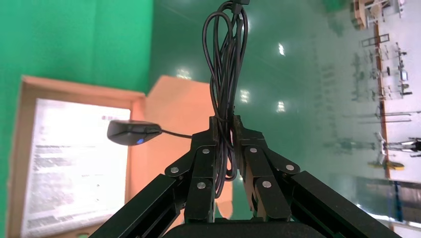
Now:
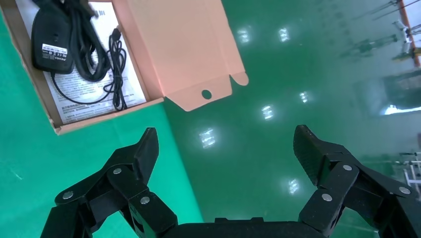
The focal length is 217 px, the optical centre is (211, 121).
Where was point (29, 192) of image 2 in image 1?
out of view
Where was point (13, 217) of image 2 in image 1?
out of view
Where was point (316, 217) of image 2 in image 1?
on the gripper
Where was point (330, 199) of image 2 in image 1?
on the gripper
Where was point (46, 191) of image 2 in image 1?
out of view
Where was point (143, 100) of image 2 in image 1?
hidden
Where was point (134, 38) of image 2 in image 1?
[135, 151]
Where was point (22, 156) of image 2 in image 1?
out of view
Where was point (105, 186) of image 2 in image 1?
on the gripper
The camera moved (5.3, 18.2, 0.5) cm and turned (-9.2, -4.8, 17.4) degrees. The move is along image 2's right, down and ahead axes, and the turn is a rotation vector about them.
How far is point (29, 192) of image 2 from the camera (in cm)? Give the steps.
In image 1: out of view, so can't triangulate
Estimated depth ≈ 30.3 cm
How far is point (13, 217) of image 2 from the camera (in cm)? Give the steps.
In image 1: out of view, so can't triangulate
Estimated depth ≈ 28.9 cm
